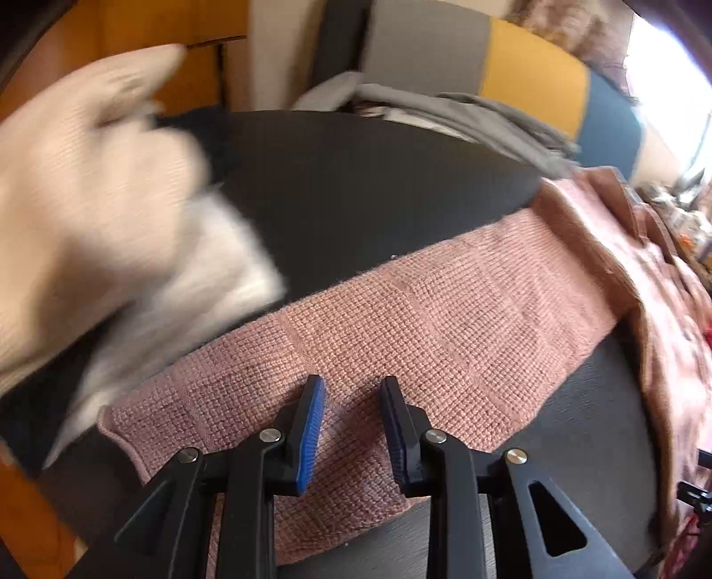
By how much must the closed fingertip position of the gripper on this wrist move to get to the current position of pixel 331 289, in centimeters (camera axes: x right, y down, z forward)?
(-1.0, -4.5, 1.2)

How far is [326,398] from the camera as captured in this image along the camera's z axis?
0.370 ft

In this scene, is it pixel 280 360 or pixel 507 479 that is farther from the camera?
pixel 280 360

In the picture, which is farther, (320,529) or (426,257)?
(426,257)

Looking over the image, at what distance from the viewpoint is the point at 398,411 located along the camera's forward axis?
0.089 metres

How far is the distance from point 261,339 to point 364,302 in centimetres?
5.4

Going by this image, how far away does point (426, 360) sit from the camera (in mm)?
124

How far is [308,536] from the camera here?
0.080 meters

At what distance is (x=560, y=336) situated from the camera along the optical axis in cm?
13.6

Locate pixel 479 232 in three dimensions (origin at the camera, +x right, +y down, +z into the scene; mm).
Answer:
(93, -55, 178)

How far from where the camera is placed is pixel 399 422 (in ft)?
0.271

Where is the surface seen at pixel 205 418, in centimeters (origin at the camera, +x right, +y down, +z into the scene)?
(-6.4, 4.8, 10.0)

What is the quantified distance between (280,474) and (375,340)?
7.9 cm

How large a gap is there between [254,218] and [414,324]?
125mm

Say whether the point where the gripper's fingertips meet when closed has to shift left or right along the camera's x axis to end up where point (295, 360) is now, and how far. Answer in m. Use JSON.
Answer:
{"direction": "left", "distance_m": 0.025}

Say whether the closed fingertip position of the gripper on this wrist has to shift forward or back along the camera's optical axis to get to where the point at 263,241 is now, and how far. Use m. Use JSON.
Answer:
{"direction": "forward", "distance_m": 0.029}

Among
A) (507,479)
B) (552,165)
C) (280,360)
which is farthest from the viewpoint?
(552,165)

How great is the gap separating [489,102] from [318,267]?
0.842 meters

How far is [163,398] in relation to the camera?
0.335 feet

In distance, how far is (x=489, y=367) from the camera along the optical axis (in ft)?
0.404

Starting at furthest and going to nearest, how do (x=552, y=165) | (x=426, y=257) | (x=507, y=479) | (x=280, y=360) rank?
(x=552, y=165) → (x=426, y=257) → (x=280, y=360) → (x=507, y=479)

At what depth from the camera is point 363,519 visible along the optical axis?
8.5 centimetres

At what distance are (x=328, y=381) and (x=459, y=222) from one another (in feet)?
0.493

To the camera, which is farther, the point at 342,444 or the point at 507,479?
the point at 342,444

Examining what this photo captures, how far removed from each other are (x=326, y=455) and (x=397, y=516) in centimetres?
4.1

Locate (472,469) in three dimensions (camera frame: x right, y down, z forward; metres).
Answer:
(0.032, 0.042, 0.057)

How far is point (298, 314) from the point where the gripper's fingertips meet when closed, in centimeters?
4.1
